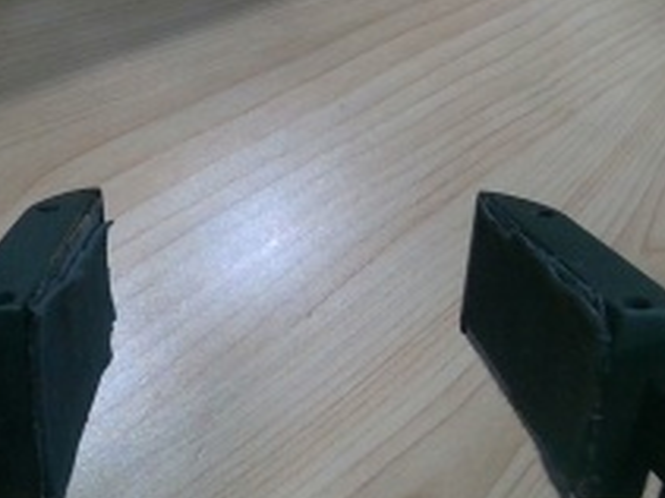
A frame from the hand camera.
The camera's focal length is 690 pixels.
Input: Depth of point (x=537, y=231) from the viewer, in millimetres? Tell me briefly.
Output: Measured from the camera, point (x=537, y=231) is 99 millimetres away.
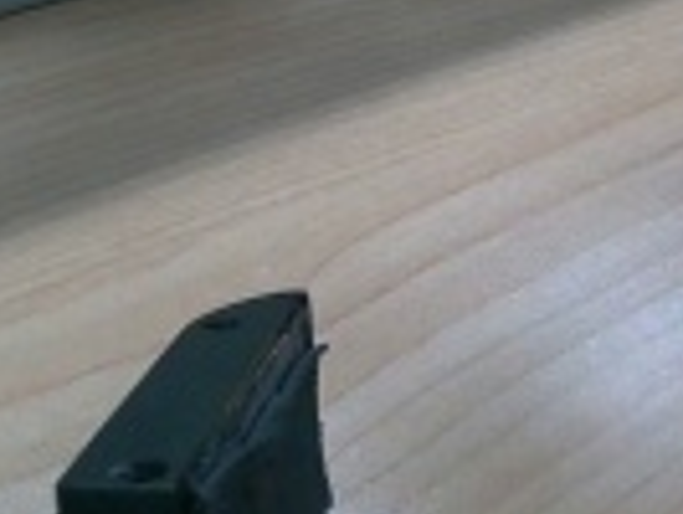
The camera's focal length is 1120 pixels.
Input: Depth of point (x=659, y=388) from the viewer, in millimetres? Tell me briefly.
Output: Measured from the camera, point (x=659, y=388) is 187 millimetres away.
